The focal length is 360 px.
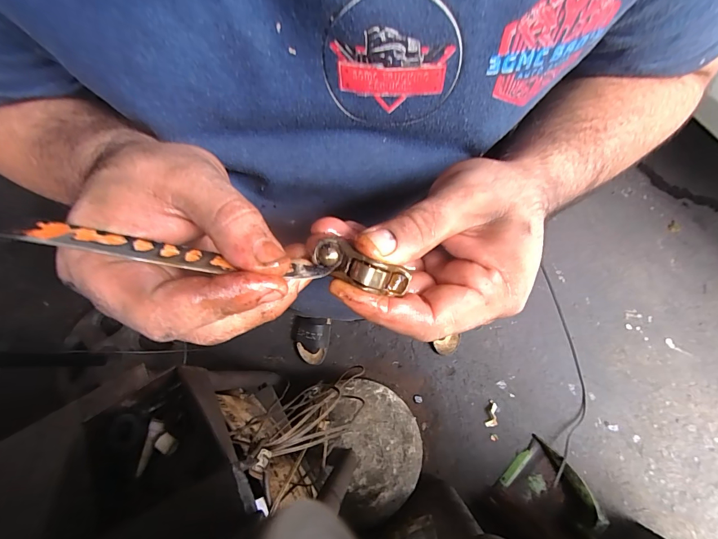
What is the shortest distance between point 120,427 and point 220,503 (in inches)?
6.05

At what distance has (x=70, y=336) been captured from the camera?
4.559ft

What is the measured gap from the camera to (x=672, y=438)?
4.235 ft

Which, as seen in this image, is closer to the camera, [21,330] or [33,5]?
[33,5]

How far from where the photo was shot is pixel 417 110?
209 millimetres

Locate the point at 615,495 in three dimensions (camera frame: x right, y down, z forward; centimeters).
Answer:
(85.9, 75.9, 120.8)

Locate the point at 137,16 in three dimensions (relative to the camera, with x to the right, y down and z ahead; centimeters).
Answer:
(-10.4, -11.9, 17.0)

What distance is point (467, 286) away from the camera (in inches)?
6.17

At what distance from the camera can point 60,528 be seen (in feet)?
0.86

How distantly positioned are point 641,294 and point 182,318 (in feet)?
5.71

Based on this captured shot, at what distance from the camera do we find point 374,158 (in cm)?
24.6

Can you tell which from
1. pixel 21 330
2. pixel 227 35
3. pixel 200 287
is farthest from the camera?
pixel 21 330

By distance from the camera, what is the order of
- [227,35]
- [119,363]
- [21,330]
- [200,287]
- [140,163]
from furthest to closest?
[21,330] > [119,363] > [227,35] > [140,163] > [200,287]

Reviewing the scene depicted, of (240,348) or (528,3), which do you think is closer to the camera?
(528,3)

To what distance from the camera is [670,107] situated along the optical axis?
25.8cm

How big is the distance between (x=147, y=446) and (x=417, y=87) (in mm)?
356

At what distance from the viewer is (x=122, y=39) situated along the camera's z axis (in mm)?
178

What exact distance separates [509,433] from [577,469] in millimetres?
219

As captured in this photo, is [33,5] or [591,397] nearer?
[33,5]

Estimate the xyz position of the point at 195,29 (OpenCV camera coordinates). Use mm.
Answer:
(-79, -117, 175)

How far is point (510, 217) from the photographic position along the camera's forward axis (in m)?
0.17

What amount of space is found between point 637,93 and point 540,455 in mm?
1301

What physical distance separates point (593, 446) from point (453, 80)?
1.47m
